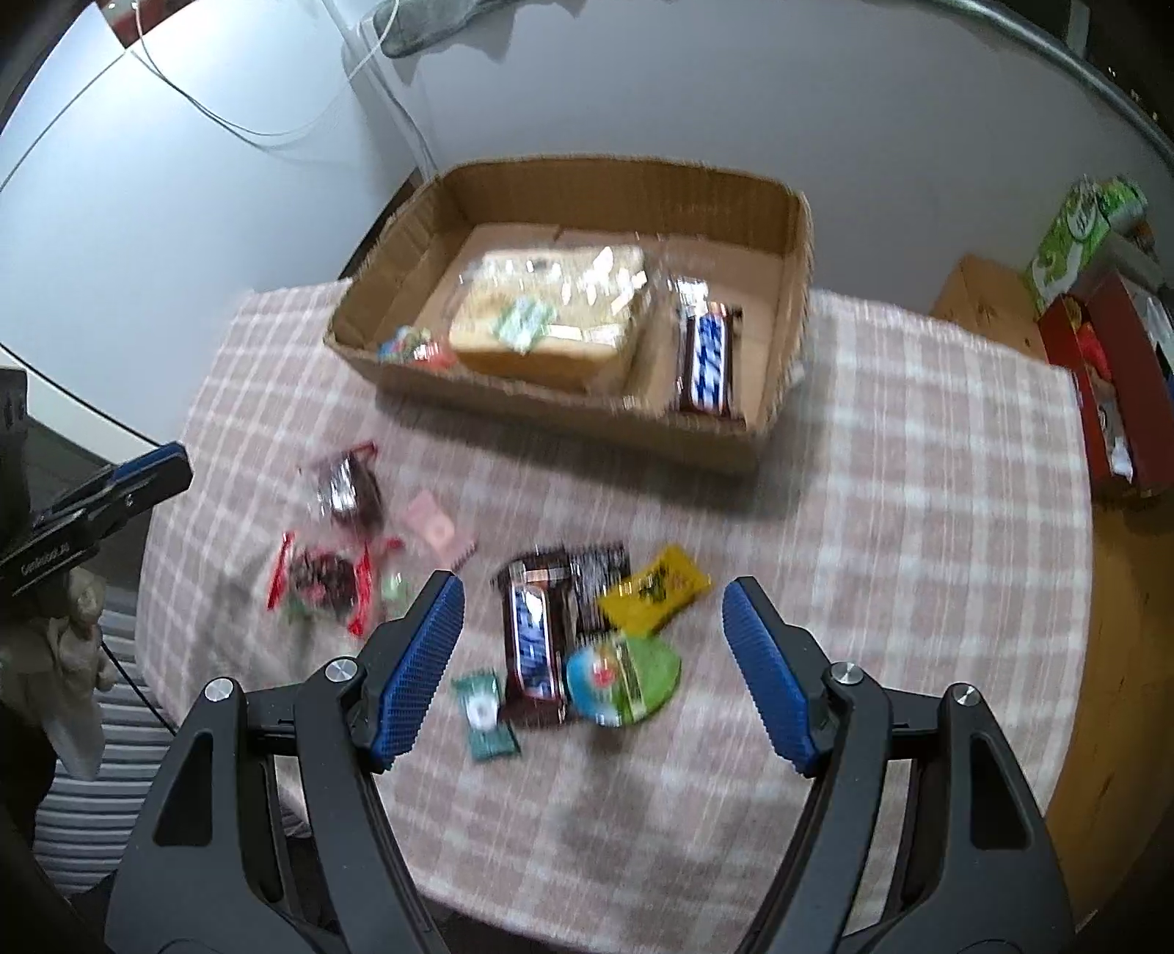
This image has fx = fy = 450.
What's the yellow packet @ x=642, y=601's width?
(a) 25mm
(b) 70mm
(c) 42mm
(a)
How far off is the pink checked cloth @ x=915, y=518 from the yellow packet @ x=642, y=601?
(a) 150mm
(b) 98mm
(a)
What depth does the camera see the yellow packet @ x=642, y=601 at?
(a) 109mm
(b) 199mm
(b)
